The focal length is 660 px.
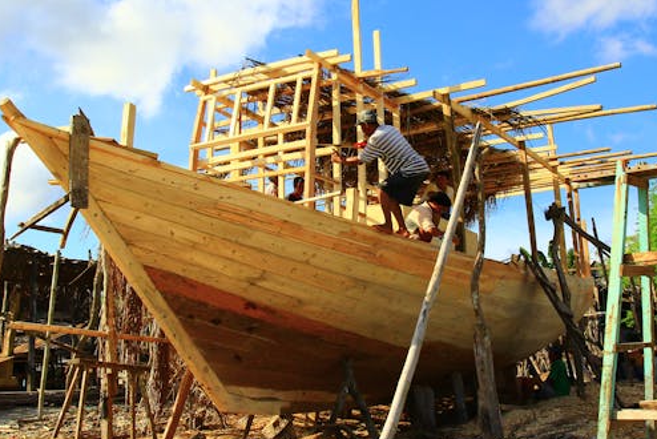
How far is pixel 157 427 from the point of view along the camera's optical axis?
851cm

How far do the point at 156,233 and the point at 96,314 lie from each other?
2819 millimetres

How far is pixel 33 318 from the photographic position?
12.6 metres

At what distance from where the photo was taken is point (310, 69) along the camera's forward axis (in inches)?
288

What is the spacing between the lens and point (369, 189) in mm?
9121

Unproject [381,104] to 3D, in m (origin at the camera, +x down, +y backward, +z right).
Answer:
(-1.37, -7.85, 0.62)

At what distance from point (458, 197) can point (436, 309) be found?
6.70 feet

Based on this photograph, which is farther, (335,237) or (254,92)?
(254,92)

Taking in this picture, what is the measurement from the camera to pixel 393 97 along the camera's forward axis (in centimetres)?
810

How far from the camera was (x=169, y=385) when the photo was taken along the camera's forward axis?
8941mm

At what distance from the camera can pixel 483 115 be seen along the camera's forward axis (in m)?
8.39

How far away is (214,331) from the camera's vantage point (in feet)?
17.9

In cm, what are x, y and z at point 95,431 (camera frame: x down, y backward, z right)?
(263, -833, -290)

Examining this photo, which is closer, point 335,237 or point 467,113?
point 335,237

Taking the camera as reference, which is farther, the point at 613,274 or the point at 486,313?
the point at 486,313

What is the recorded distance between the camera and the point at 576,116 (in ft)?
29.9

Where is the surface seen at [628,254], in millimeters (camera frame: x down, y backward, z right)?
(216, -4086, 1849)

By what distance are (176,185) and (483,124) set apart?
4765mm

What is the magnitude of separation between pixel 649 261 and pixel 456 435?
2.87 m

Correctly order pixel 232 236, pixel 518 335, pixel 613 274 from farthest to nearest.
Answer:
pixel 518 335 → pixel 232 236 → pixel 613 274

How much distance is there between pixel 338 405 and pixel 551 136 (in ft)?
21.7

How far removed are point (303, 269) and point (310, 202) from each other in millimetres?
1126

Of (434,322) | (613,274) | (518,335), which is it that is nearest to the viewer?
(613,274)
